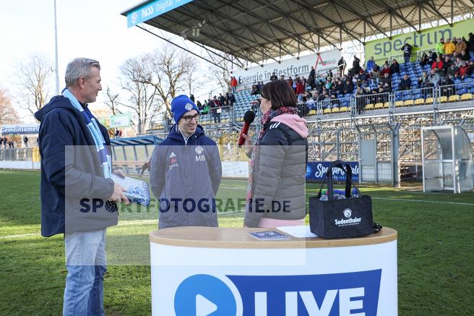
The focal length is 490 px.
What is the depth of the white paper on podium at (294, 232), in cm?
263.3
